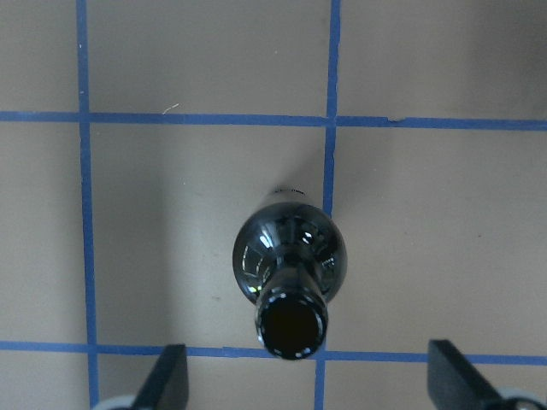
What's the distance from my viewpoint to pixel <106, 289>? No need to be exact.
Roughly 16 inches.
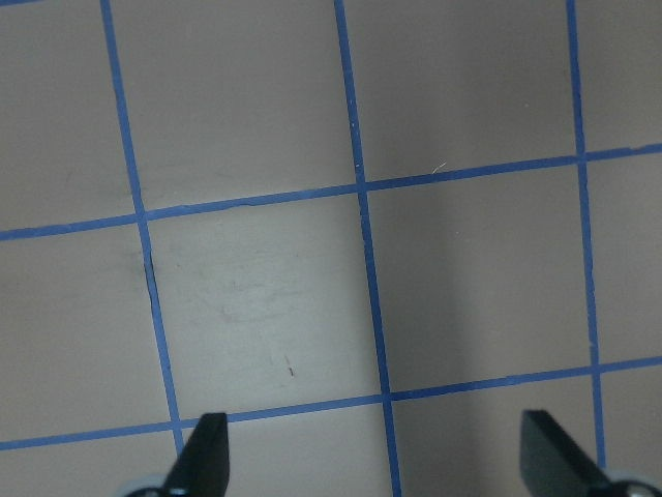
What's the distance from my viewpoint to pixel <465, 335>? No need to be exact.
Roughly 21 inches.
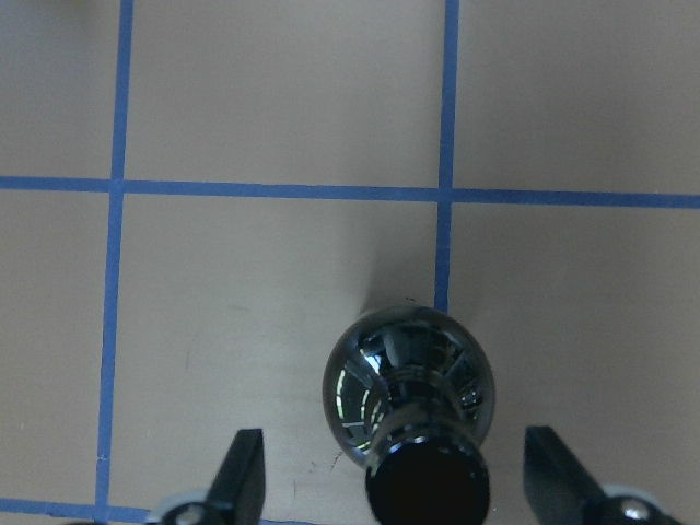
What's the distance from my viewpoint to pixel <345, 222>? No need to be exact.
Roughly 14 inches.
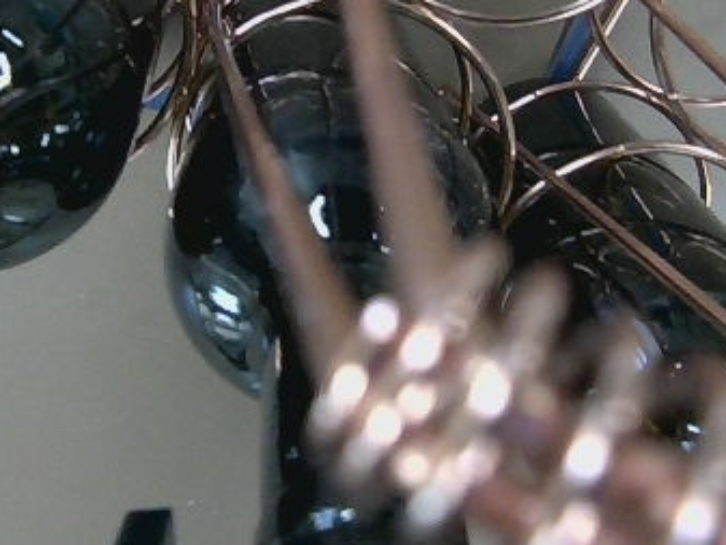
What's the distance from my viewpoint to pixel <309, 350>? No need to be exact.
Roughly 7 inches.
